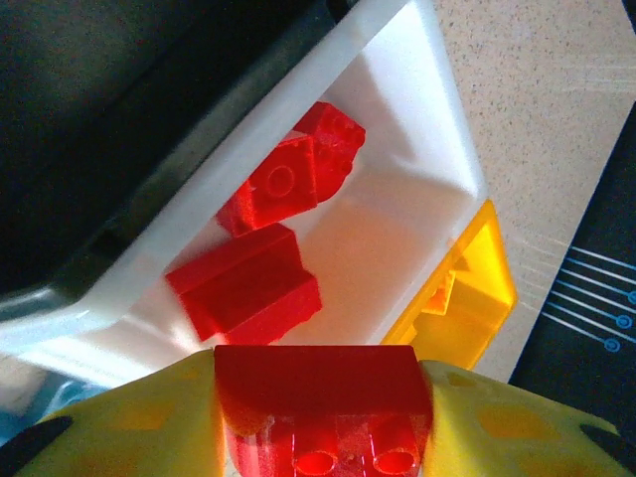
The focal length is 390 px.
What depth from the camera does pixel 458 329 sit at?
11.06 inches

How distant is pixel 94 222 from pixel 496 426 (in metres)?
0.10

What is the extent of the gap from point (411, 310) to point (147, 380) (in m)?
0.14

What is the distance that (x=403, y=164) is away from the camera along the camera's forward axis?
8.42 inches

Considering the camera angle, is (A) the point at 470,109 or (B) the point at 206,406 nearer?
(B) the point at 206,406

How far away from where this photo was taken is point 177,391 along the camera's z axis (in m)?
0.07

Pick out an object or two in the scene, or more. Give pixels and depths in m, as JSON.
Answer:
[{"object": "red brick", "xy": [318, 383], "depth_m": 0.081}, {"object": "white bin", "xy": [397, 238], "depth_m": 0.202}]

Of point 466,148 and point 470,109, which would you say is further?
point 470,109

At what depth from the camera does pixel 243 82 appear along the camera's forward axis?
0.10 meters

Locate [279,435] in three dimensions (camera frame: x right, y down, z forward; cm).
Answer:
(-0.8, 3.9, 7.6)

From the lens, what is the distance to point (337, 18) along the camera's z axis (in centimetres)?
11.1

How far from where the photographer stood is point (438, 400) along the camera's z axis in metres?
0.07

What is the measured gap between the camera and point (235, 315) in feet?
0.54

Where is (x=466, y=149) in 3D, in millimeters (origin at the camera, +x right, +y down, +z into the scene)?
(67, -40, 174)

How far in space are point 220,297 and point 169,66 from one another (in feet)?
0.32

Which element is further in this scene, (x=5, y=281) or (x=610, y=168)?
(x=610, y=168)

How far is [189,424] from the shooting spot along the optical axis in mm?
65

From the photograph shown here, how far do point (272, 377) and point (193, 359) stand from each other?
0.02 meters
